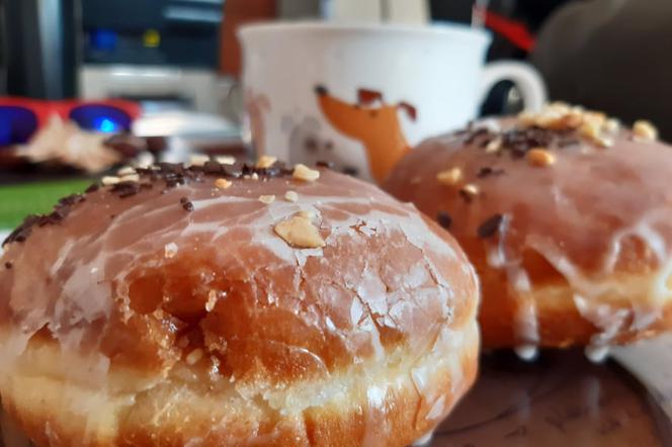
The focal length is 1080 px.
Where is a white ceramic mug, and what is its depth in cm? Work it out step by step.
Position in the image: (366, 89)
Endpoints: (245, 98), (539, 77)
Span in pixels = sqrt((539 - 245)^2 + (98 - 77)^2) = 295 px
True span: about 11.0 cm
Depth = focal length * true span / span in pixels = 1080 * 11.0 / 295 = 40.3 cm
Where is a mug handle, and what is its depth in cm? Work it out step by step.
Position in the image: (519, 79)
Endpoints: (485, 69), (548, 95)
Span in pixels = sqrt((548 - 485)^2 + (95 - 69)^2) = 68 px
True span: about 2.8 cm
Depth = focal length * true span / span in pixels = 1080 * 2.8 / 68 = 44.5 cm
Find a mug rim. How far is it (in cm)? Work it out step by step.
Position in the image: (364, 28)
Endpoints: (241, 26), (490, 34)
Span in pixels = sqrt((490 - 241)^2 + (34 - 26)^2) = 249 px
True span: about 9.2 cm
Depth = focal length * true span / span in pixels = 1080 * 9.2 / 249 = 39.9 cm
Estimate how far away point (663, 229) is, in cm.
31.5
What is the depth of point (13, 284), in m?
0.276
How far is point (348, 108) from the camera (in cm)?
40.3
